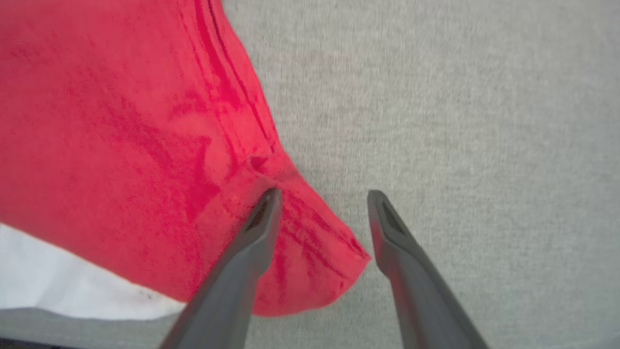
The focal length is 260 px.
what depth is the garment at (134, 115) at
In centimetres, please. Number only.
12.6
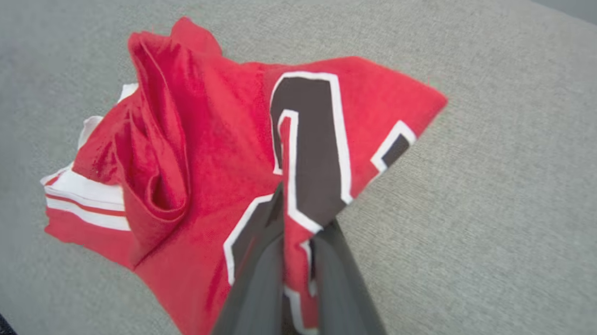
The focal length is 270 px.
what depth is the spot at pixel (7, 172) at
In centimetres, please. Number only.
21.9
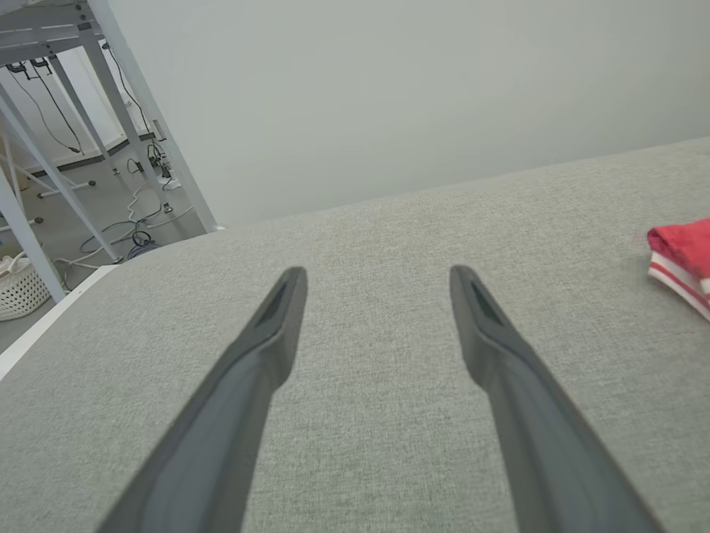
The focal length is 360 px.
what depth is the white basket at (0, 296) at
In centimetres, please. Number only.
103.8
